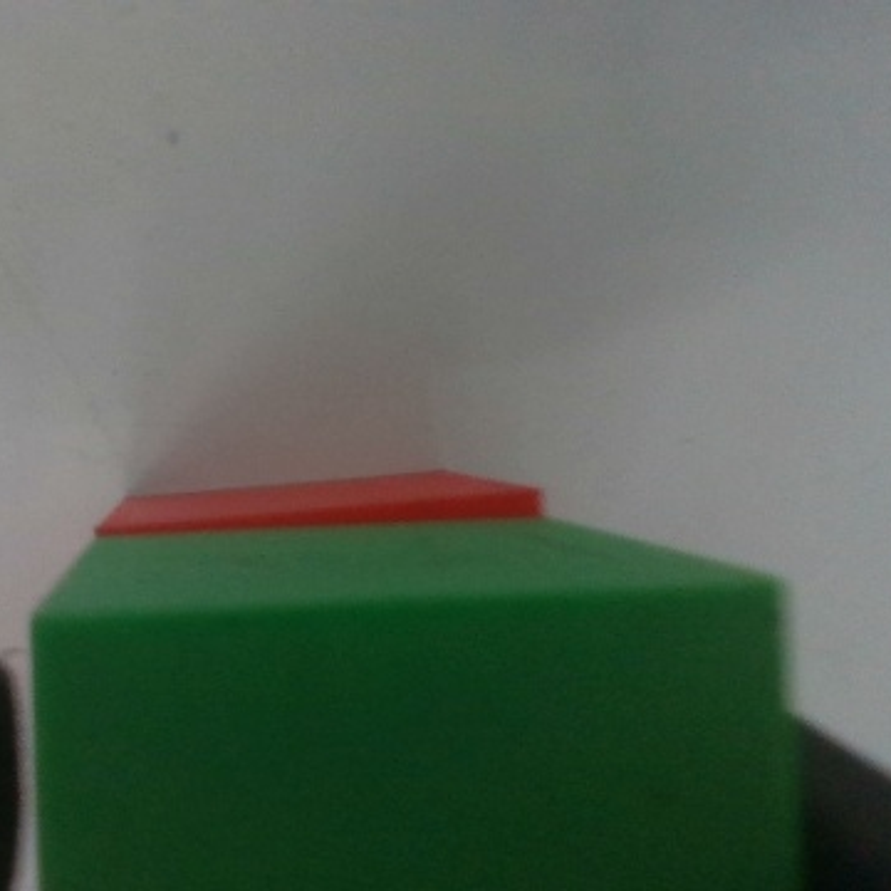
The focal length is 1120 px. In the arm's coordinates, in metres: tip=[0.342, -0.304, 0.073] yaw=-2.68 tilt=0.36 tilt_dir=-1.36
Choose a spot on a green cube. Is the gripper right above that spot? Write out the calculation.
Green cube: at (414, 718)
Going straight down, the gripper lands at: (337, 720)
Offset right in the image ≈ 0.000 m
Offset up in the image ≈ 0.013 m
Image right, in the arm's axes = (cos(yaw), sin(yaw)) = (cos(-2.68), sin(-2.68)) = (-0.895, -0.445)
Image up, in the arm's axes = (-sin(yaw), cos(yaw)) = (0.445, -0.895)
Move = offset right × image right + offset up × image up = 0.000 × (-0.895, -0.445) + 0.013 × (0.445, -0.895) = (0.006, -0.012) m
New position = tip + move = (0.342, -0.304) + (0.006, -0.012) = (0.348, -0.316) m
Distance to move = √(0.006² + (-0.012)²) = 0.013 m
Lined up (within 0.02 m)? 0.013 < 0.02, so yes
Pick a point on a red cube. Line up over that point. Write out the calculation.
Red cube: at (327, 506)
Going straight down, the gripper lands at: (337, 720)
Offset right in the image ≈ 0.004 m
Offset up in the image ≈ 0.021 m
Image right, in the arm's axes = (cos(yaw), sin(yaw)) = (cos(-2.68), sin(-2.68)) = (-0.895, -0.445)
Image up, in the arm's axes = (-sin(yaw), cos(yaw)) = (0.445, -0.895)
Move = offset right × image right + offset up × image up = 0.004 × (-0.895, -0.445) + 0.021 × (0.445, -0.895) = (0.006, -0.021) m
New position = tip + move = (0.342, -0.304) + (0.006, -0.021) = (0.348, -0.325) m
Distance to move = √(0.006² + (-0.021)²) = 0.022 m
Lined up to begin with (within 0.02 m)? 0.022 ≥ 0.02, so no
